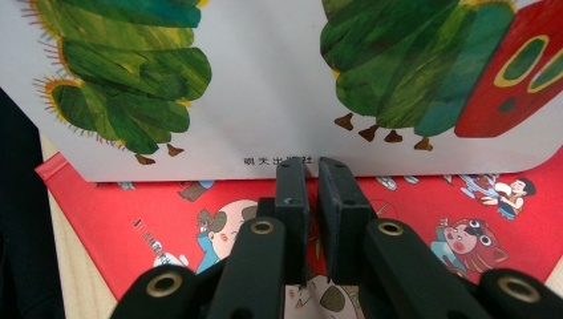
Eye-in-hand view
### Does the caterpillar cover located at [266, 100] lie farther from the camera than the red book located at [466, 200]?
No.

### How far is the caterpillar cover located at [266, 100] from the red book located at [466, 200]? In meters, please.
0.085 m.

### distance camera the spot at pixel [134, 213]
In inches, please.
4.6 in.

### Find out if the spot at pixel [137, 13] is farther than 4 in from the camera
No.

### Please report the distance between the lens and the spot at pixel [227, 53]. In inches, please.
2.7 in.

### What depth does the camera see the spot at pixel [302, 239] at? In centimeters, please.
6.9 cm.

